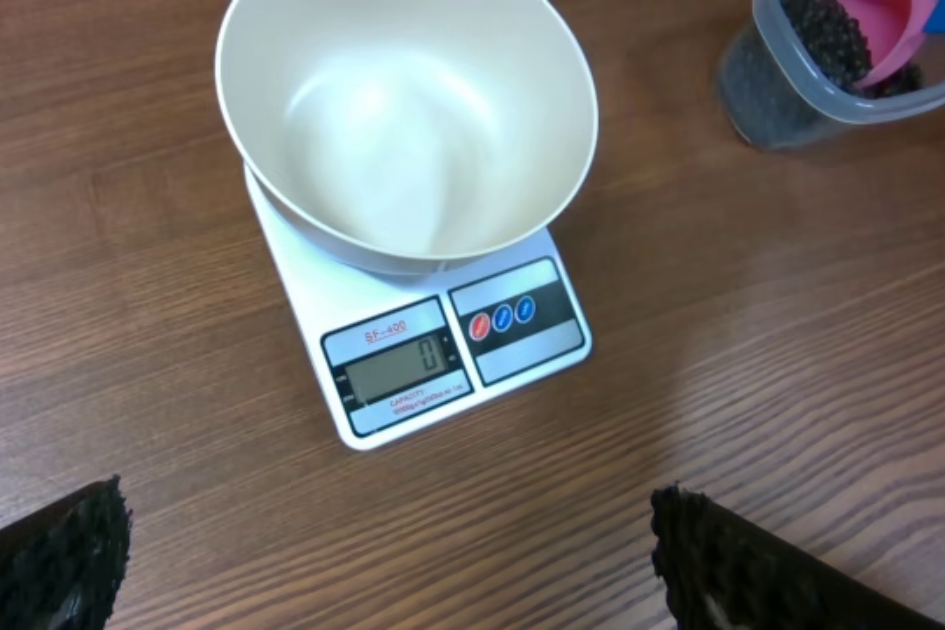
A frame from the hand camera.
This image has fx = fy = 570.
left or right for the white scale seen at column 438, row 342 Right!
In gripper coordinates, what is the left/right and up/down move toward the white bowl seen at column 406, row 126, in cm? The gripper should go 0.1cm right and 2.9cm up.
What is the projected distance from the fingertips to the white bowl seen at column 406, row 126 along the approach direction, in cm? Roughly 25.2cm ahead of the tips.
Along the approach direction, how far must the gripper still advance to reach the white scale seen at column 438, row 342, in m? 0.192m from the fingertips.
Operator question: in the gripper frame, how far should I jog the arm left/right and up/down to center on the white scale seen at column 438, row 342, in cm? It's 1.8cm right and 7.2cm down.
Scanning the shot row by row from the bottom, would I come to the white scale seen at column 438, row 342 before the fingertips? No.
